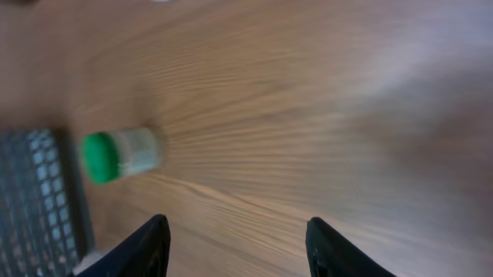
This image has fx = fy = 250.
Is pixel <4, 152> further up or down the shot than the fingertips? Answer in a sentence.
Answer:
Pixel <4, 152> is further up in the shot.
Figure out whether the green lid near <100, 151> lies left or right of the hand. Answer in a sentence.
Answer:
I'd say left.
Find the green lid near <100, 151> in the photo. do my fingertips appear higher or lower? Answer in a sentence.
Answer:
The fingertips are lower in the photo.
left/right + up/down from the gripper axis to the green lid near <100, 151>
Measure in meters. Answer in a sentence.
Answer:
You'd move 0.18 metres left and 0.07 metres down.
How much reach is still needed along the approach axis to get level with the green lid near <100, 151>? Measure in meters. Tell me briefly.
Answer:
0.20 metres ahead.
